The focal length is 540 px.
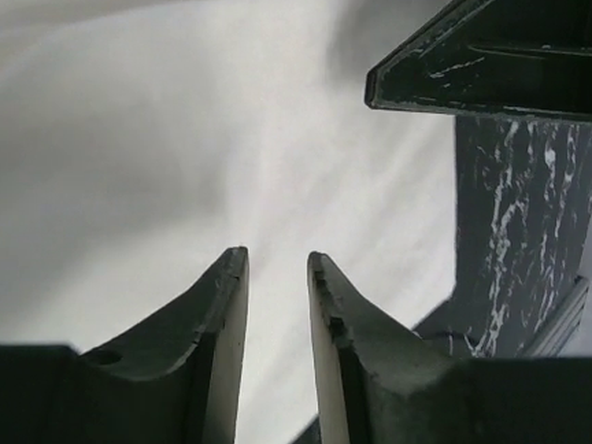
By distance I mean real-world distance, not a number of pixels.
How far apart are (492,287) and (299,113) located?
315mm

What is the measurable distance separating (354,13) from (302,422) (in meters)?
0.199

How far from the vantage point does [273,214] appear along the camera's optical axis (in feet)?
0.703

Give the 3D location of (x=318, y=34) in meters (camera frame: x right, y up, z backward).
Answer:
(0.008, 0.071, -0.200)

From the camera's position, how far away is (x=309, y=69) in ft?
0.665

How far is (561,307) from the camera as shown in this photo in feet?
2.341

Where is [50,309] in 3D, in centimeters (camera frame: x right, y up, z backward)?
(-7.0, -2.5, -15.1)

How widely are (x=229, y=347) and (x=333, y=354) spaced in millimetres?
28

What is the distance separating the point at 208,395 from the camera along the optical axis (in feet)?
0.278

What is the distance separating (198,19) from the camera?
0.520 ft

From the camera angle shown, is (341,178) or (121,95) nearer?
(121,95)

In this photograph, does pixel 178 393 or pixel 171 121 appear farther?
pixel 171 121

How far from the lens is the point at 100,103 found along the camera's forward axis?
0.146 metres

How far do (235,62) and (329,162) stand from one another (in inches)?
2.79

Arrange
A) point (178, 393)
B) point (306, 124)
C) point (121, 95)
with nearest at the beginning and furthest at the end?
point (178, 393)
point (121, 95)
point (306, 124)

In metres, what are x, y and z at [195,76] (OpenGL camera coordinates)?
(-0.032, 0.046, -0.165)

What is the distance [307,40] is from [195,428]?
15.7cm

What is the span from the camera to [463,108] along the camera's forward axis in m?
0.181

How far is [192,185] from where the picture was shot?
6.98 inches

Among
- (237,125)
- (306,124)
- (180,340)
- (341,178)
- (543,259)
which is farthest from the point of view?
(543,259)

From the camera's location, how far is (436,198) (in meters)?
0.308

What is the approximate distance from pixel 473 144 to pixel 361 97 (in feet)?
0.476

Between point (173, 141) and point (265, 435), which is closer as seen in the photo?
point (173, 141)
